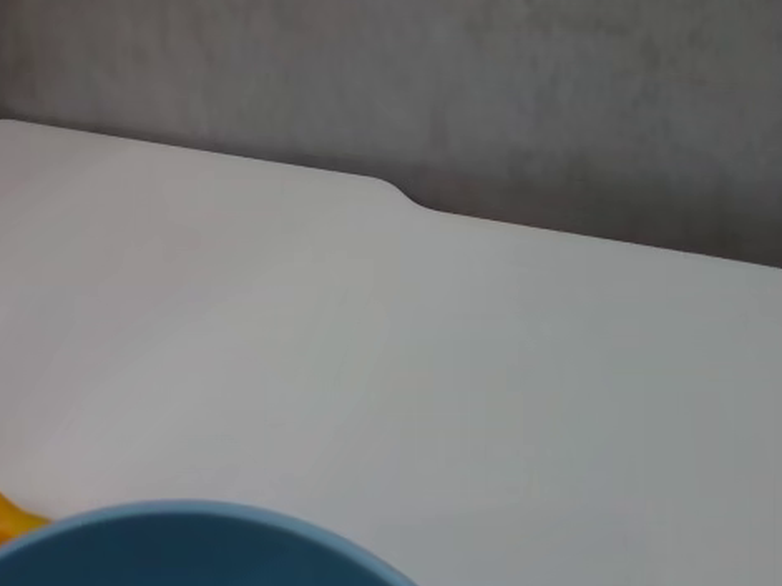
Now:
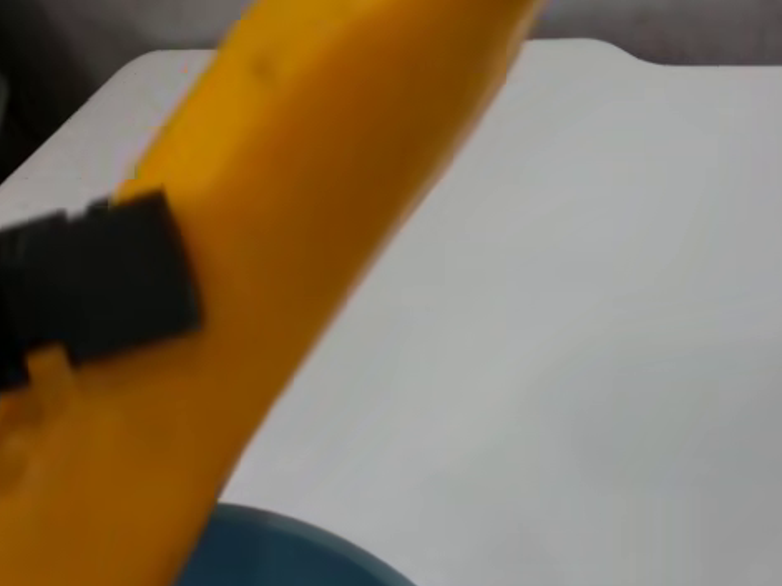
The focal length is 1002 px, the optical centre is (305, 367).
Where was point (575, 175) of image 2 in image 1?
[344, 284]
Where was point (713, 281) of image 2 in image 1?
[434, 383]
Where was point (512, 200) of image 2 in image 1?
[289, 296]
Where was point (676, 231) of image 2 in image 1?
[414, 340]
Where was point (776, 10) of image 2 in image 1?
[523, 181]
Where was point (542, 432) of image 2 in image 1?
[274, 487]
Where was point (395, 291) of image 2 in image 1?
[175, 357]
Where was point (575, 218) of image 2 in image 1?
[337, 318]
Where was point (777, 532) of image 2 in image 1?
[442, 583]
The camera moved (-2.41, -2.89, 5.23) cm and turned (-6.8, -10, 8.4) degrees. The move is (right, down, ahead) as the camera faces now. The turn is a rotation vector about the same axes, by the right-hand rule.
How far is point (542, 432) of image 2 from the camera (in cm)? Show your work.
Match in image 1: (274, 487)
Lens distortion: small
With the camera's turn undone = (274, 487) rotated by (6.8, 10, -8.4) degrees = (458, 359)
Disparity in x = 458 − 542 = -84 px
Pixels from centre = 458 − 305 = 153 px
Depth = (focal length × move right − pixels from centre × move ahead) / disparity = (1002 × (-2.41) − 153 × 5.23) / (-84) = (-2414.82 − 800.19) / (-84) = -3215.01 / (-84) = 38.3 cm
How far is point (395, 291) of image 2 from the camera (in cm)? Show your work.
Match in image 1: (175, 357)
Lens distortion: small
With the camera's turn undone = (175, 357) rotated by (6.8, 10, -8.4) degrees = (341, 244)
Disparity in x = 341 − 395 = -54 px
Pixels from centre = 341 − 305 = 36 px
Depth = (focal length × move right − pixels from centre × move ahead) / disparity = (1002 × (-2.41) − 36 × 5.23) / (-54) = (-2414.82 − 188.28) / (-54) = -2603.1 / (-54) = 48.2 cm
